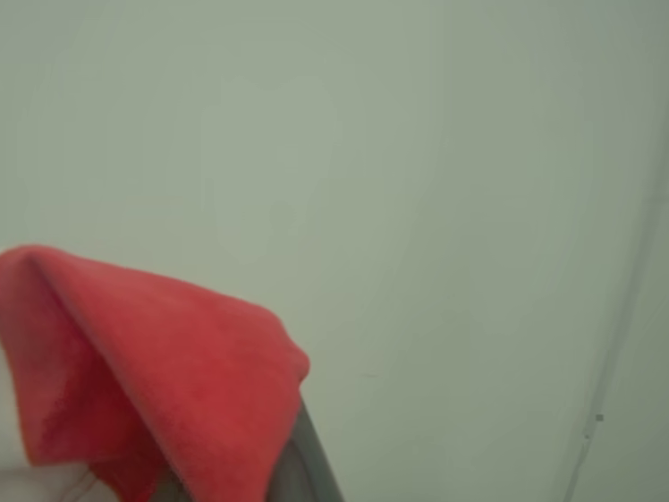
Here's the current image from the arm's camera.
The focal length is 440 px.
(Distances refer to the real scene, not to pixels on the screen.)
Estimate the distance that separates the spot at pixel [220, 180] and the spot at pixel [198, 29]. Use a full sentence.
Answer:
Measured point to point, the spot at pixel [220, 180] and the spot at pixel [198, 29] are 13.8cm apart.
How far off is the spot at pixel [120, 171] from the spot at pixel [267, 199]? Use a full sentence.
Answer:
As the crow flies, the spot at pixel [267, 199] to the spot at pixel [120, 171] is 15.6cm.
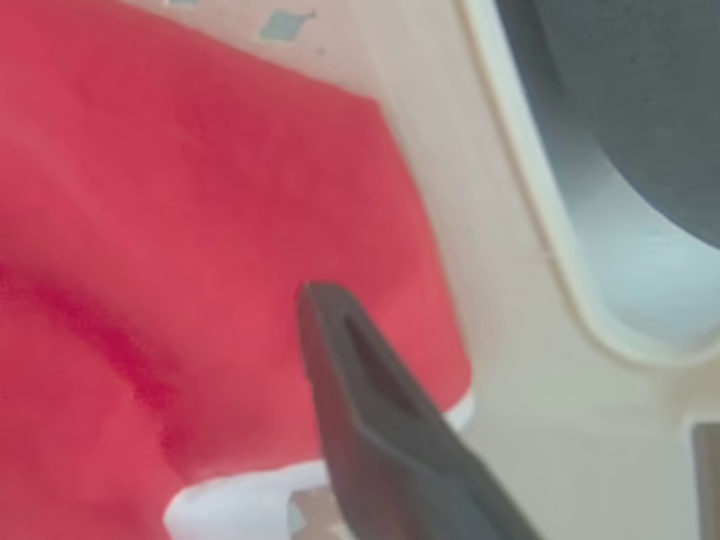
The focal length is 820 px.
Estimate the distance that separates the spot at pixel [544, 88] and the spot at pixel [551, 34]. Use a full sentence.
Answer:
Measured point to point, the spot at pixel [544, 88] and the spot at pixel [551, 34] are 2.3cm apart.
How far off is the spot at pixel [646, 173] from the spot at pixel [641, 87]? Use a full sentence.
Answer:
As the crow flies, the spot at pixel [641, 87] to the spot at pixel [646, 173] is 3.2cm.
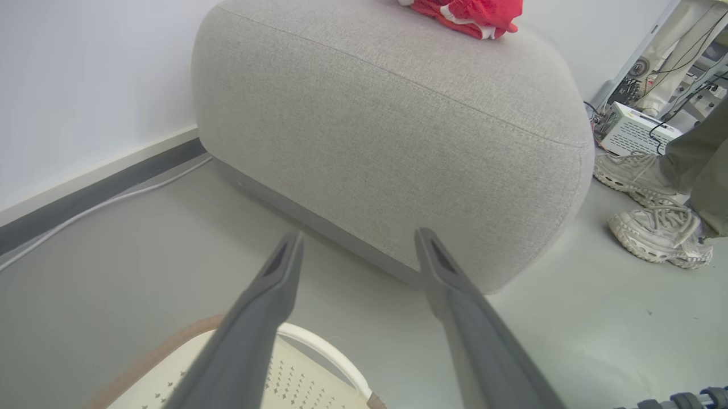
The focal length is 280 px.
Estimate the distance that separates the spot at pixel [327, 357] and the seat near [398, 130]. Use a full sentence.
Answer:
Measured point to point, the spot at pixel [327, 357] and the seat near [398, 130] are 23.3cm apart.
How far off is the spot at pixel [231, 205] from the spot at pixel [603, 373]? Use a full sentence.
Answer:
As the crow flies, the spot at pixel [603, 373] to the spot at pixel [231, 205] is 75.3cm.
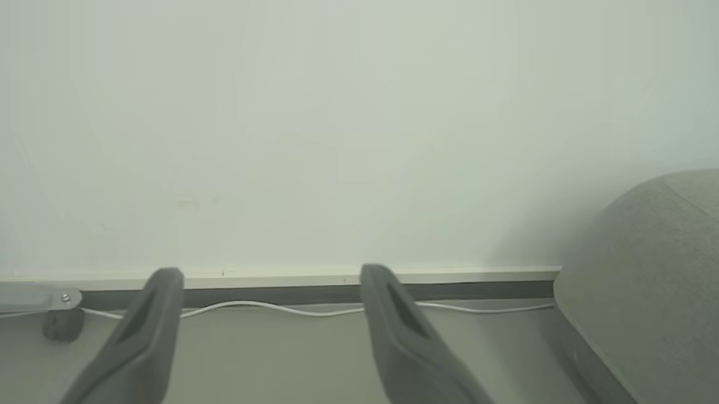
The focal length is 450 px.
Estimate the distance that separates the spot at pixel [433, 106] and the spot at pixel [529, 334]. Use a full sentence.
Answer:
Measured point to point, the spot at pixel [433, 106] and the spot at pixel [529, 334] are 45.4cm apart.
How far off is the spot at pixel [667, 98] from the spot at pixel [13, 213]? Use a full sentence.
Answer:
As the crow flies, the spot at pixel [13, 213] to the spot at pixel [667, 98] is 97.9cm.
